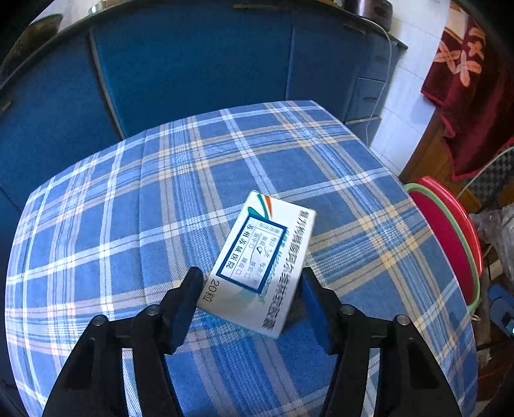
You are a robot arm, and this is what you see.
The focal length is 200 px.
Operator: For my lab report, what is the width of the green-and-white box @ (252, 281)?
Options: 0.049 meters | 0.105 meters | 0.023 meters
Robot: 0.049 meters
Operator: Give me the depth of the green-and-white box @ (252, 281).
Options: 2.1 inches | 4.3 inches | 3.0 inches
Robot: 4.3 inches
